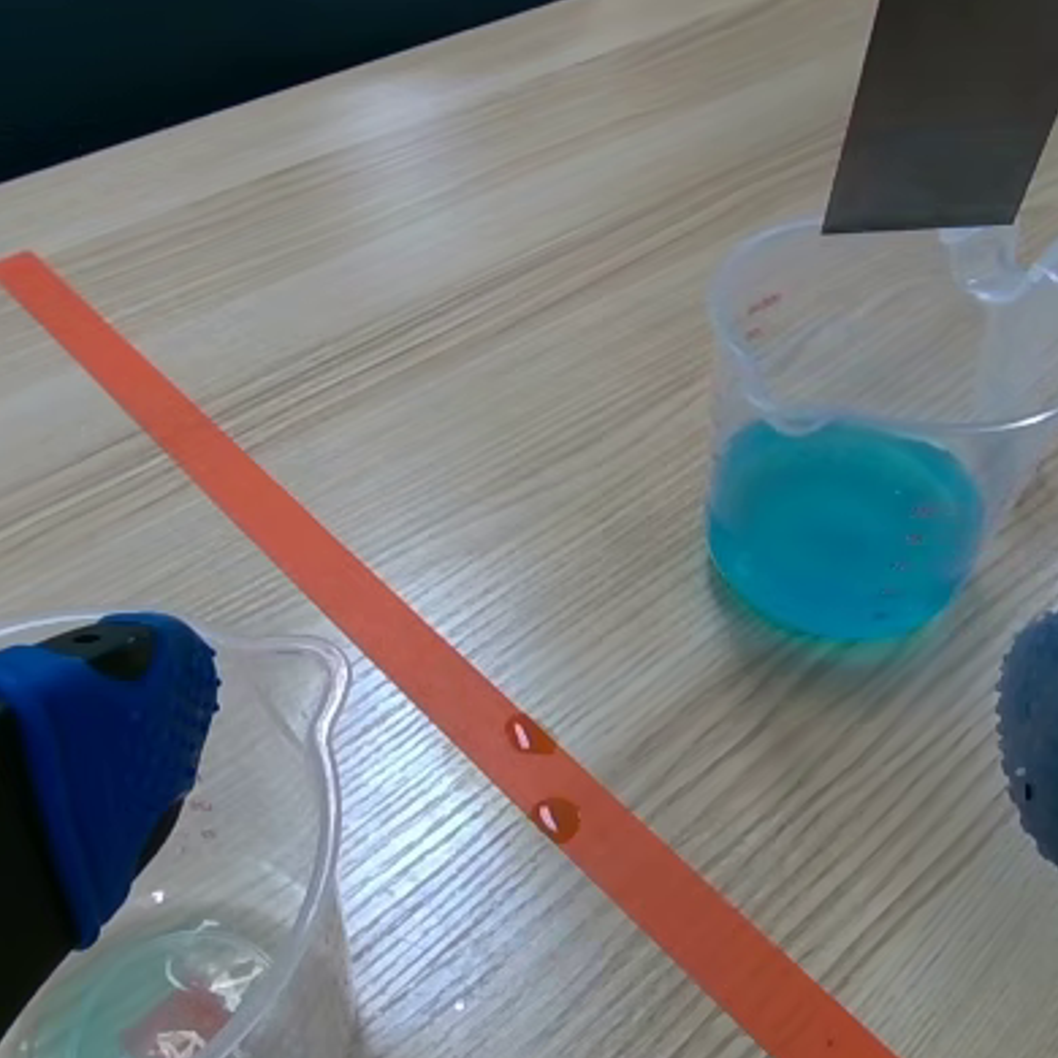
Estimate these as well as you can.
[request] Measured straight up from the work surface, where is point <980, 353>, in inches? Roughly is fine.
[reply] 2 inches
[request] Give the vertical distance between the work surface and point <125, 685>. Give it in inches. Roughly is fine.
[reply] 6 inches
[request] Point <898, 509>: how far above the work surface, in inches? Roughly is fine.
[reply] 2 inches
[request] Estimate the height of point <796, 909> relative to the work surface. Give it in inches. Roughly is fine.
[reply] 0 inches
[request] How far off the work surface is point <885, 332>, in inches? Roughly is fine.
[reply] 2 inches
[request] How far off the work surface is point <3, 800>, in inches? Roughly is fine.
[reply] 6 inches
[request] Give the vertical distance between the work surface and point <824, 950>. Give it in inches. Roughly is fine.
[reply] 0 inches
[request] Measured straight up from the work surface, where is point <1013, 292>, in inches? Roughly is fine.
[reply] 3 inches
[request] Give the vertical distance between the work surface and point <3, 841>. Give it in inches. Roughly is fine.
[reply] 6 inches
